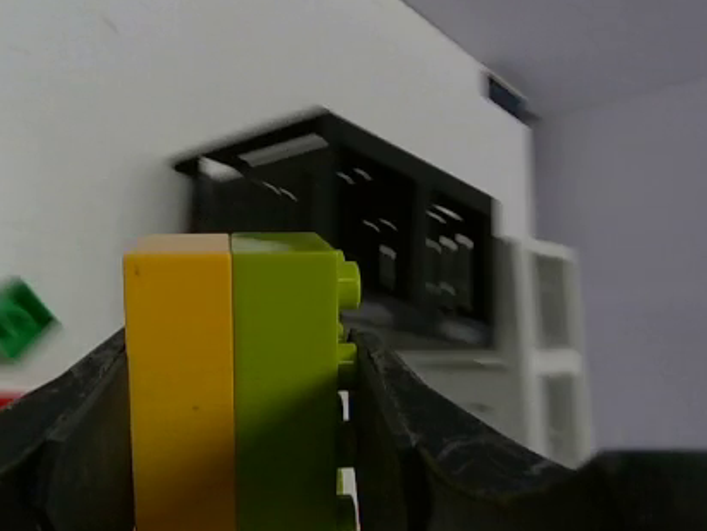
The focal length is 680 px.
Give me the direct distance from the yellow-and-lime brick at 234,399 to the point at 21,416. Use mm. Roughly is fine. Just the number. 39
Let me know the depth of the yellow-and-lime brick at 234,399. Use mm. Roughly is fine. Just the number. 119
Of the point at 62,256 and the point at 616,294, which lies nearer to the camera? point at 62,256
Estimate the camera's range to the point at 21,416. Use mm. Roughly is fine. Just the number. 89
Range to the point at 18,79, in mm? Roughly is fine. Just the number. 349
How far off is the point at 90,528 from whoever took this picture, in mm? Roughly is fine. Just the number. 93
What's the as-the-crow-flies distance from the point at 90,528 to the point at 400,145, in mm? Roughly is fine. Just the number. 595
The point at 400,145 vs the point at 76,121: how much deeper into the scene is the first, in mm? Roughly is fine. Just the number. 286
